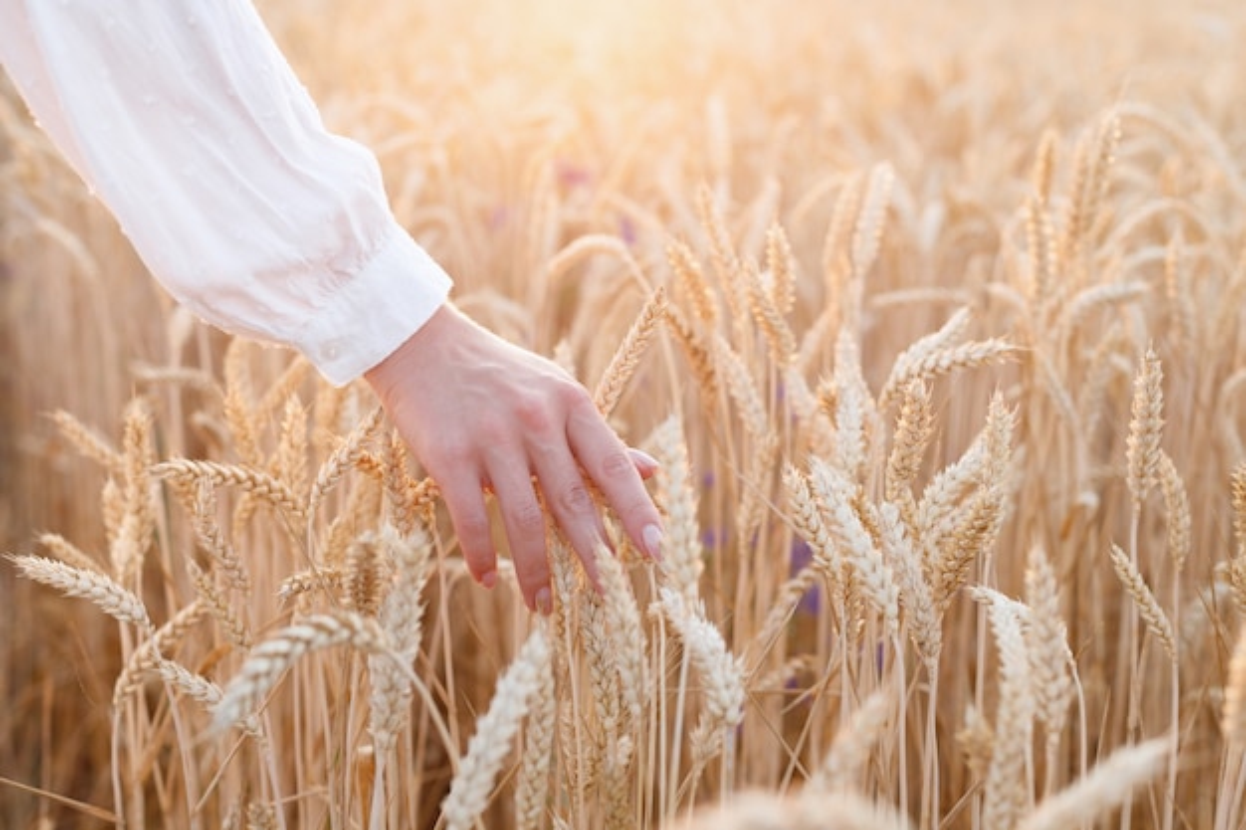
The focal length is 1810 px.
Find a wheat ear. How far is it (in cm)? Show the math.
Position in the image: (289, 655)
Opposite edges: (213, 713), (365, 618)
Apparent span = √((365 - 213)² + (713 - 618)²) = 179 px
Physical span ≈ 7.2 cm
Distance from the camera = focal length × physical span / apparent span = 1810 × 7.2 / 179 = 72.8 cm
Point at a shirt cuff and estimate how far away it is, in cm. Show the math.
Position in the image: (375, 311)
Opposite edges: (317, 369), (430, 257)
Apparent span = √((430 - 317)² + (369 - 257)²) = 159 px
Physical span ≈ 8.4 cm
Distance from the camera = focal length × physical span / apparent span = 1810 × 8.4 / 159 = 95.6 cm
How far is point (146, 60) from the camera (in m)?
0.918
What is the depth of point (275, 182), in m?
0.939
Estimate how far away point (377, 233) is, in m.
0.976
